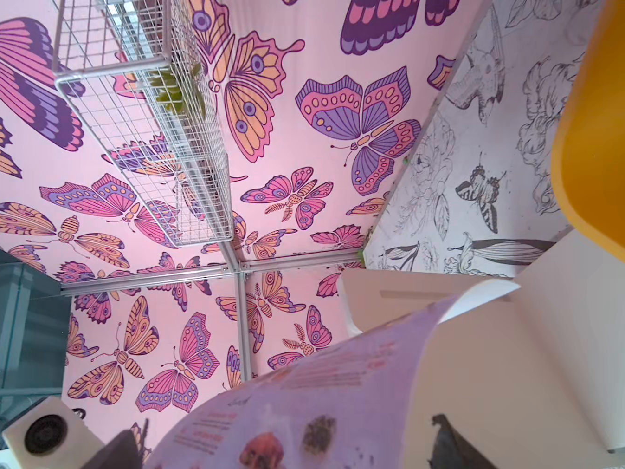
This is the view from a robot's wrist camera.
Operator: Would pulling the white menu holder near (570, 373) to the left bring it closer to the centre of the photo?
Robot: Yes.
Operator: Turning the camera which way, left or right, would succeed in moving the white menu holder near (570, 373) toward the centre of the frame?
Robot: Right.
